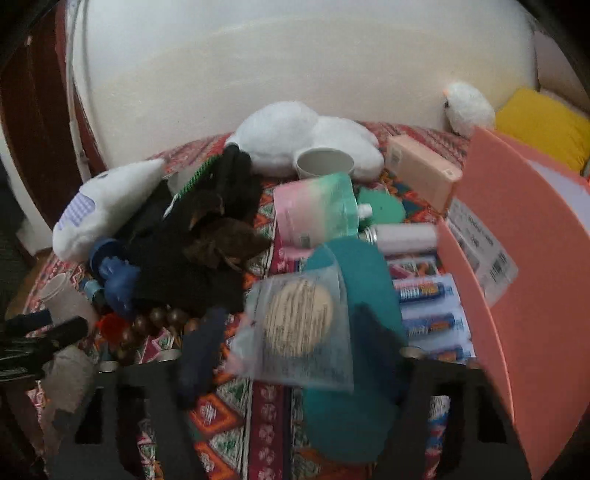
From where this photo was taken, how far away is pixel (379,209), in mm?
Around 211 millimetres.

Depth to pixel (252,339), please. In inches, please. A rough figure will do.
Pixel (252,339) sits about 6 inches away.

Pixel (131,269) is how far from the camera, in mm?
About 162 millimetres from the camera.

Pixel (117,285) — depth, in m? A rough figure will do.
Approximately 0.14 metres.

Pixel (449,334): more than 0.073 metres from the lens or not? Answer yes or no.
Yes

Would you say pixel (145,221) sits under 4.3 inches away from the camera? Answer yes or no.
No

